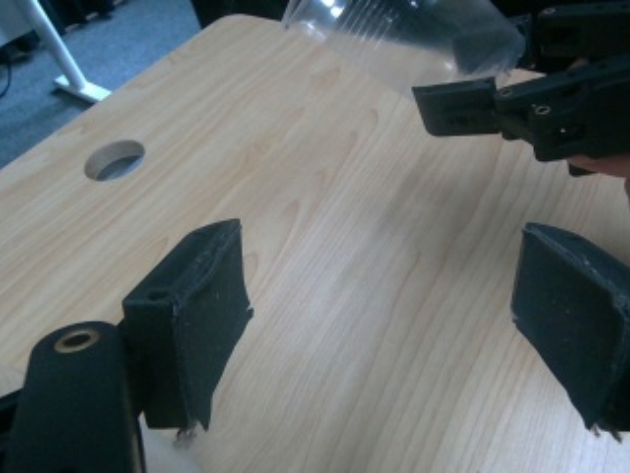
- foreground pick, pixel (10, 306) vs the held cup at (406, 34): the held cup at (406, 34)
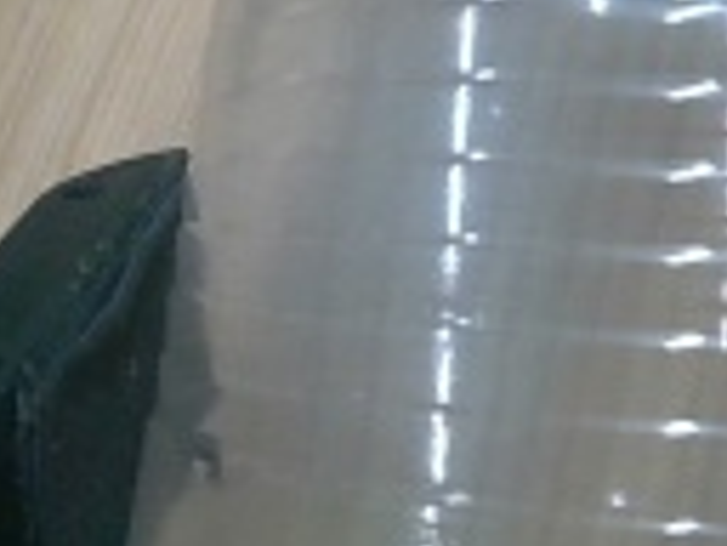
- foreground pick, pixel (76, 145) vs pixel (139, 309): pixel (139, 309)
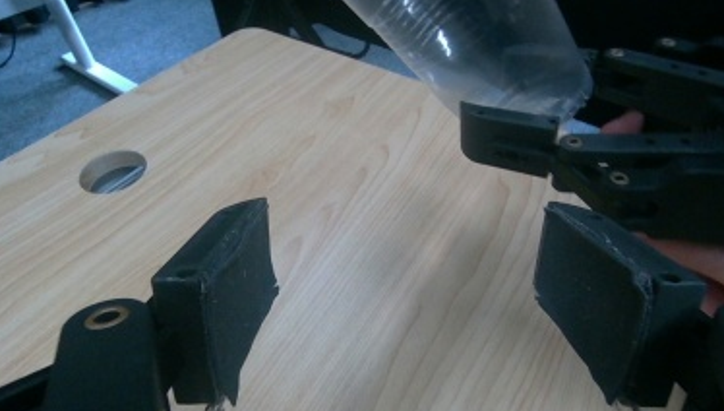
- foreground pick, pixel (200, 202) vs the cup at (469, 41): the cup at (469, 41)
